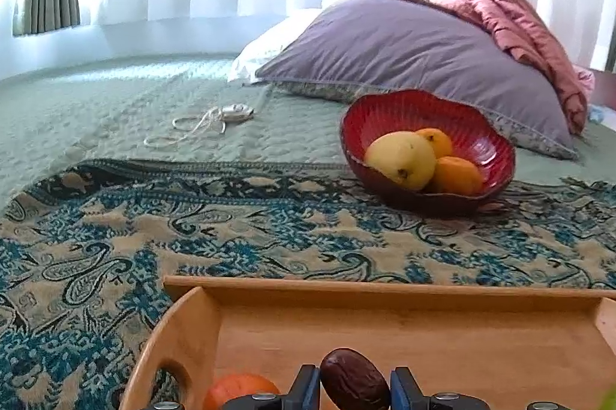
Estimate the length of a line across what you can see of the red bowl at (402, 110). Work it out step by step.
True size ≈ 21.3 cm
Opposite edges: (341, 126), (509, 182)
Apparent size = √((509 − 341)² + (182 − 126)²) = 177 px
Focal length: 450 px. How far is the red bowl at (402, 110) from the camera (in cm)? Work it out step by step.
Depth = focal length × true size / apparent size = 450 × 21.3 / 177 = 54.2 cm
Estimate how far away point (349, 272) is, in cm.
36.7
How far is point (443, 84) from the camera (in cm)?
82.0
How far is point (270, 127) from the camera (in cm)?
70.4
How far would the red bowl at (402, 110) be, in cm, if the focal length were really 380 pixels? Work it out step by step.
Depth = focal length × true size / apparent size = 380 × 21.3 / 177 = 45.7 cm
